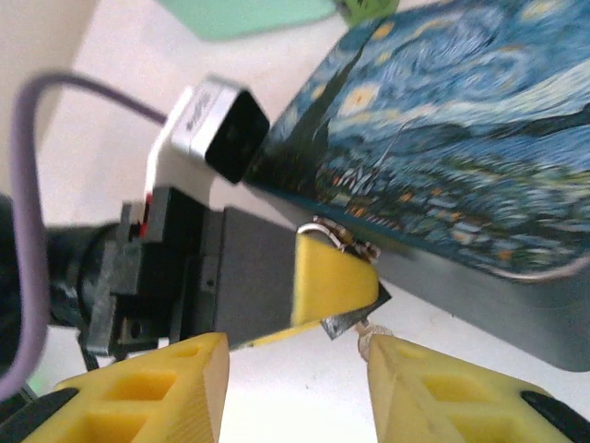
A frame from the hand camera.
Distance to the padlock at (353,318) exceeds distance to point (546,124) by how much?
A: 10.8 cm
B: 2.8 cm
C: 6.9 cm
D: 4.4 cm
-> D
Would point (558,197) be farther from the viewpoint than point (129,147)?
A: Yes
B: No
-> B
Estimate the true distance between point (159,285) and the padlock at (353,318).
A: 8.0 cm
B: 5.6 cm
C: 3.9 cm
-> A
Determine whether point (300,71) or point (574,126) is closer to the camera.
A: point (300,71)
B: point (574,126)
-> B
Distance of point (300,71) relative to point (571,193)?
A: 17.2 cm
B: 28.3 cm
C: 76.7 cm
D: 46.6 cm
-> B
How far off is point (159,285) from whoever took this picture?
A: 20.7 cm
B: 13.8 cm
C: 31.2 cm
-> B
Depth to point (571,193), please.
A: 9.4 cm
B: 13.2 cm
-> A
